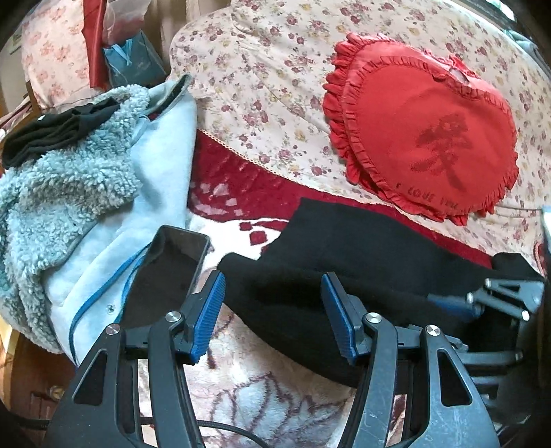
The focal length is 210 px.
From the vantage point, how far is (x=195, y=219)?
0.295 m

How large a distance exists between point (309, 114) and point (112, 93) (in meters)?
0.398

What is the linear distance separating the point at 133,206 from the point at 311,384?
29.2 cm

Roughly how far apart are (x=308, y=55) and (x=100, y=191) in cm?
49.8

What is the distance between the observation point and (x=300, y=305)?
0.163 m

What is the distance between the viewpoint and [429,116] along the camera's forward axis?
234 mm

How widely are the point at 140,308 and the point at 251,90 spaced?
0.479 m

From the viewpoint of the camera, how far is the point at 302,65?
0.393 m

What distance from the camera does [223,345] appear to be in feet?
0.587

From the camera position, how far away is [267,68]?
405mm

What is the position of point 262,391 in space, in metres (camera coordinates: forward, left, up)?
(0.150, 0.011, -0.151)

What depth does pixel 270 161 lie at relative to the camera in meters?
0.430

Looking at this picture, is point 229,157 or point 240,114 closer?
point 229,157

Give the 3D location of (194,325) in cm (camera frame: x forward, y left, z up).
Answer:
(7.2, 3.1, -3.9)

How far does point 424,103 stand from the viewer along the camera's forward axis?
22.9 cm

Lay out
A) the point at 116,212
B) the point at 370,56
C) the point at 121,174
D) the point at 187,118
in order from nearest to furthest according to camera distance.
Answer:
1. the point at 121,174
2. the point at 116,212
3. the point at 370,56
4. the point at 187,118

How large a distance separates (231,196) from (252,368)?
9.74 inches

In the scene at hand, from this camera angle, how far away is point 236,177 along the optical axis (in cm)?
34.5

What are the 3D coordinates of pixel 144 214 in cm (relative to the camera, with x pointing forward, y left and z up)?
(24.8, 17.5, 1.3)

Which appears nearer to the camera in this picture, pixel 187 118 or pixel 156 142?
pixel 156 142

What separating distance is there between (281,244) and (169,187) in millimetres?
173

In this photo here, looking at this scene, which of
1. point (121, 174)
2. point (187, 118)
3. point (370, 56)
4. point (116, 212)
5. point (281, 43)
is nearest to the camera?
point (121, 174)
